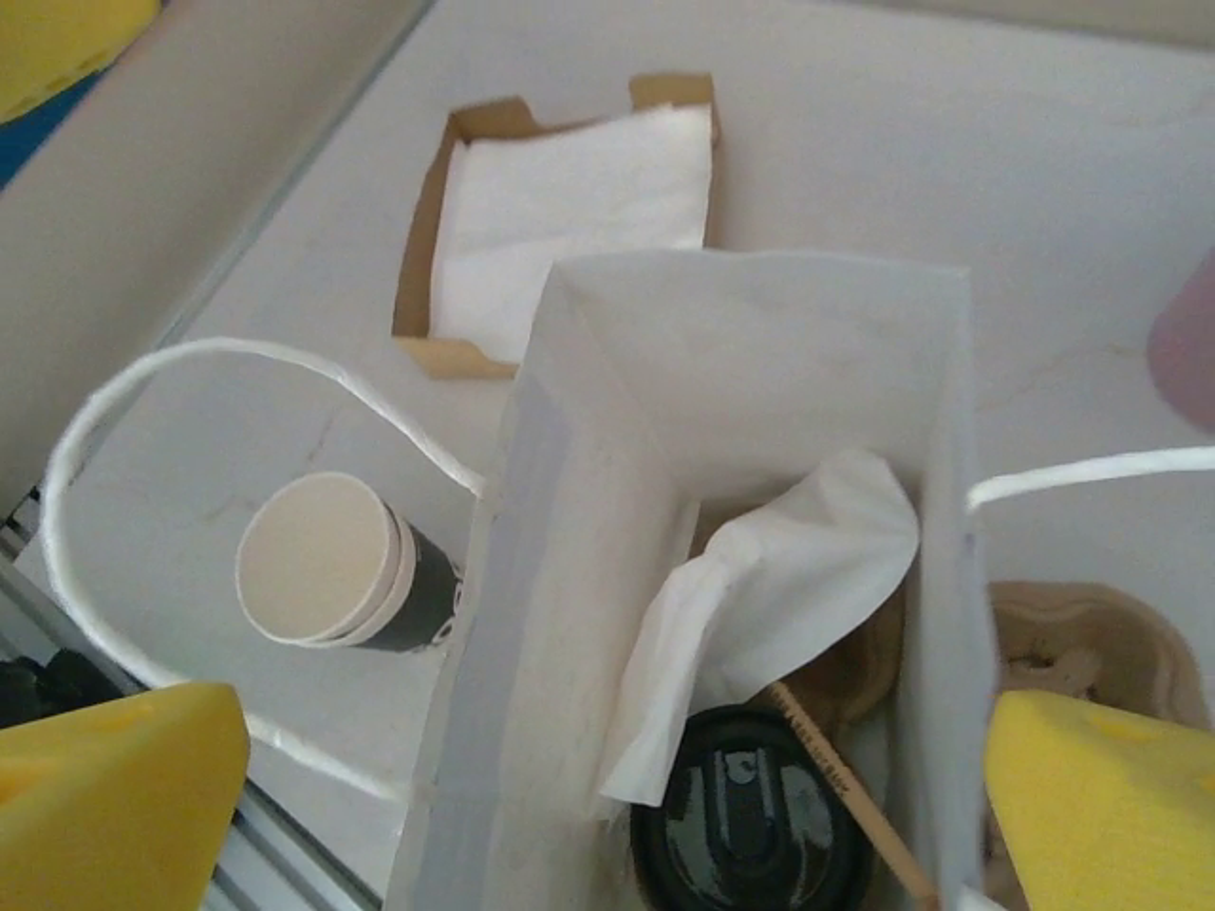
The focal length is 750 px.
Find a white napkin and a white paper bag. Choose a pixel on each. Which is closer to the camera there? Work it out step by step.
White napkin: pixel (777, 598), depth ~ 29.4 cm
White paper bag: pixel (570, 570), depth ~ 24.7 cm
Comparison: 24.7 < 29.4
Answer: white paper bag
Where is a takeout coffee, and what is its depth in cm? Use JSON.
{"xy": [754, 820], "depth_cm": 26.5}
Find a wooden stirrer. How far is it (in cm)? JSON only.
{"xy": [857, 801], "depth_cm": 23.6}
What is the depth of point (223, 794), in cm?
9.1
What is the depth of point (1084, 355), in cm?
42.7
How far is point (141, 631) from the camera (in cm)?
53.5
